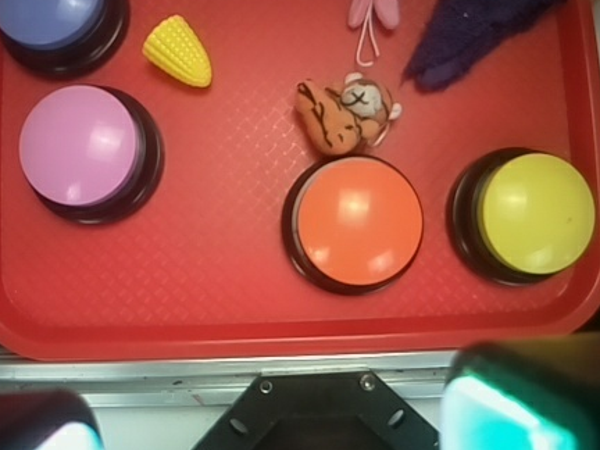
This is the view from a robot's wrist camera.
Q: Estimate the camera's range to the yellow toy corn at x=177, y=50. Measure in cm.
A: 27.8 centimetres
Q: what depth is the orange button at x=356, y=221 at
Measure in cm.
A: 26.1 centimetres
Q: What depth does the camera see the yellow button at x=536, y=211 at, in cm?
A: 26.4 centimetres
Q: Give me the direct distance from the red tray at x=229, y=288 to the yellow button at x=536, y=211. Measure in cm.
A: 18.6 centimetres
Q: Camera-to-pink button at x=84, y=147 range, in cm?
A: 24.8 centimetres
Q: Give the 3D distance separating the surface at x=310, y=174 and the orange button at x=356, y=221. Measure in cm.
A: 3.9 centimetres
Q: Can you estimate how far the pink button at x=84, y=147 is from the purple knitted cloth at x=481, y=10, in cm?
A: 25.3 centimetres
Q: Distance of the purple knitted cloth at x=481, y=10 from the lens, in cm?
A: 28.9 centimetres
